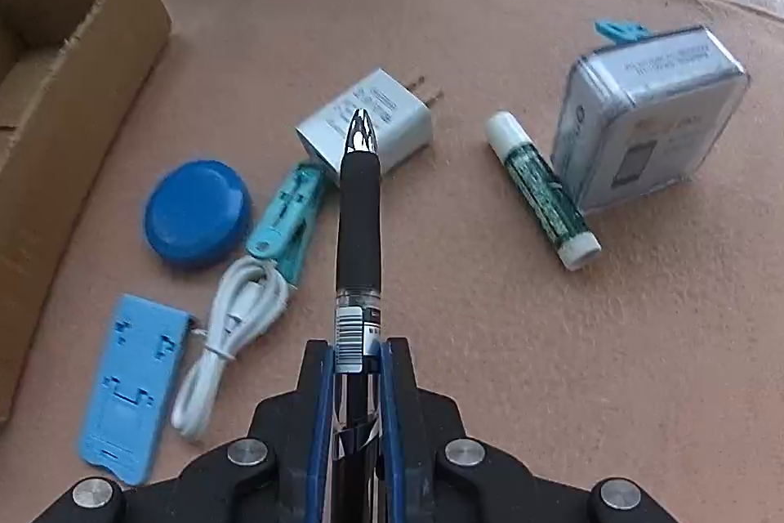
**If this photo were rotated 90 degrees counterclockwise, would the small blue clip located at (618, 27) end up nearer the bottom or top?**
top

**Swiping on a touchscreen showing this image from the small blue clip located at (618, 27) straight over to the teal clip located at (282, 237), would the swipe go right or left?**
left

